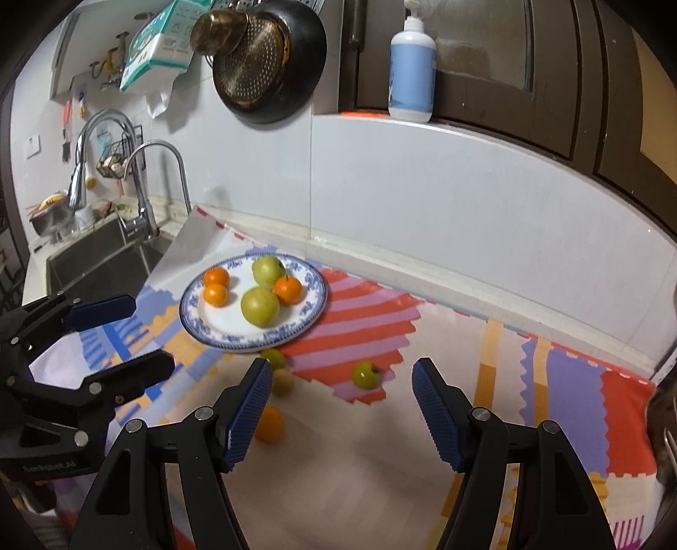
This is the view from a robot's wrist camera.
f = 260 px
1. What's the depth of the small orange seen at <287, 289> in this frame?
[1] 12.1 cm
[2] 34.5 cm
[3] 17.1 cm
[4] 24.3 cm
2
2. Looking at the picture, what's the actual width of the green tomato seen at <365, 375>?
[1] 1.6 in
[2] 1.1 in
2
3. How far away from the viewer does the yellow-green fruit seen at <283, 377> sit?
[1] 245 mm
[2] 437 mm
1
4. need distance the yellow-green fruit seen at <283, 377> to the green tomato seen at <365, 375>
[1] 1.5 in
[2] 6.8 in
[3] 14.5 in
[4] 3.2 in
4
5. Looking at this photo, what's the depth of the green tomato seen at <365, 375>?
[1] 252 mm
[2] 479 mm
1
